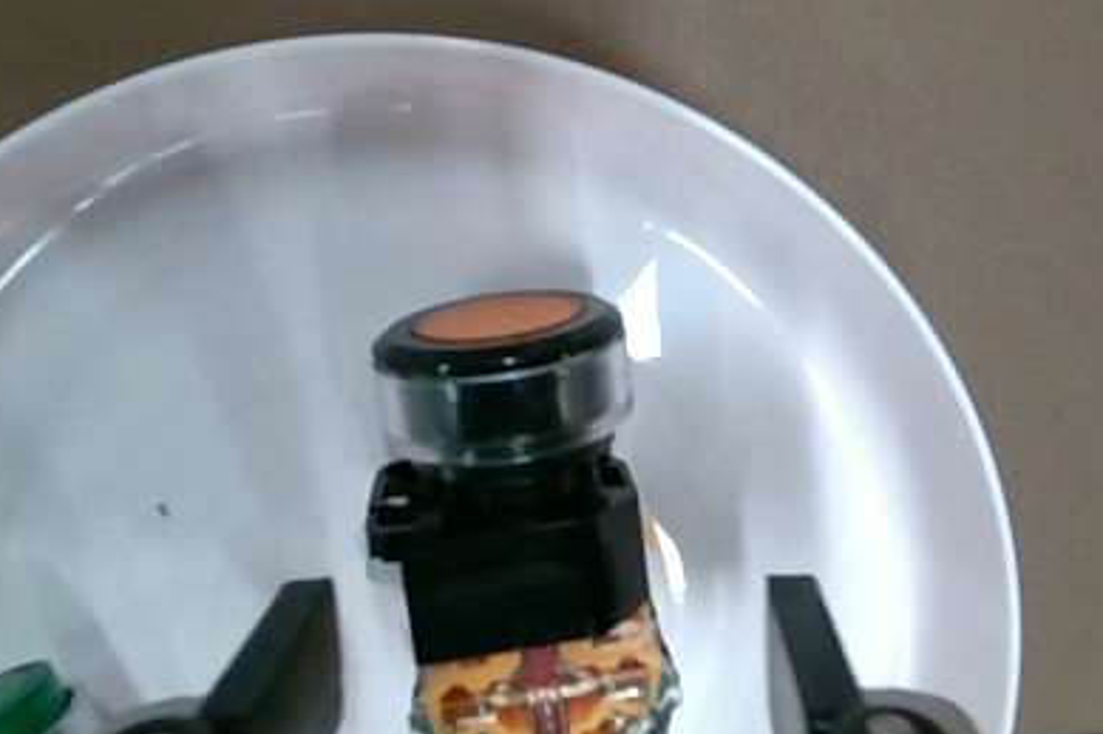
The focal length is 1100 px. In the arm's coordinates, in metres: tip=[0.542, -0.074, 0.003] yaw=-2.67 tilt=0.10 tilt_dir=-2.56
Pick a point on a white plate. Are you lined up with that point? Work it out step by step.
White plate: at (69, 420)
Spot straight below the gripper: (549, 624)
Gap right in the picture ≈ -0.069 m
Gap up in the picture ≈ 0.033 m
Picture right, in the arm's axes = (cos(yaw), sin(yaw)) = (cos(-2.67), sin(-2.67)) = (-0.891, -0.454)
Picture up, in the arm's axes = (-sin(yaw), cos(yaw)) = (0.454, -0.891)
Move = gap right × picture right + gap up × picture up = -0.069 × (-0.891, -0.454) + 0.033 × (0.454, -0.891) = (0.076, 0.002) m
Goal = tip + move = (0.542, -0.074) + (0.076, 0.002) = (0.618, -0.072) m
Length of the move = √(0.076² + 0.002²) = 0.076 m
Lined up (within 0.02 m)? 0.076 ≥ 0.02, so no
